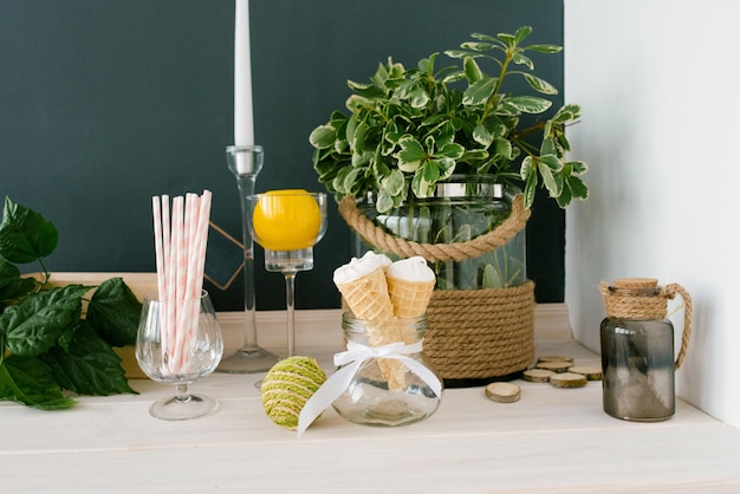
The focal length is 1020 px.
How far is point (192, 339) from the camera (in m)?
1.05
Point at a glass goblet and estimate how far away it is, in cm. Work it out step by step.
Position in the image: (287, 238)
Edges: (286, 189), (291, 356)
Apparent size = √((291 - 286)² + (356 - 189)²) = 167 px
Real size ≈ 19.4 cm
Distance = focal length × real size / apparent size = 1020 × 19.4 / 167 = 118.5 cm
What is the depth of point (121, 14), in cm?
135.9
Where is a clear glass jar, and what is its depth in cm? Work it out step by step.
Position in the image: (458, 225)
Edges: (358, 202), (525, 249)
Apparent size = √((525 - 358)² + (249 - 202)²) = 173 px
Real size ≈ 19.8 cm
Distance = focal length × real size / apparent size = 1020 × 19.8 / 173 = 116.7 cm
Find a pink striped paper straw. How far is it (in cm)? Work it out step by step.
Position in the image: (200, 258)
Edges: (193, 337), (206, 190)
Apparent size = √((206 - 193)² + (337 - 190)²) = 148 px
Real size ≈ 15.4 cm
Distance = focal length × real size / apparent size = 1020 × 15.4 / 148 = 106.1 cm
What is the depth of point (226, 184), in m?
1.38
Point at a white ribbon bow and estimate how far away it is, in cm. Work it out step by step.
Position in the image: (352, 370)
Edges: (300, 410), (421, 350)
Apparent size = √((421 - 300)² + (410 - 350)²) = 135 px
Real size ≈ 13.2 cm
Distance = focal length × real size / apparent size = 1020 × 13.2 / 135 = 99.7 cm
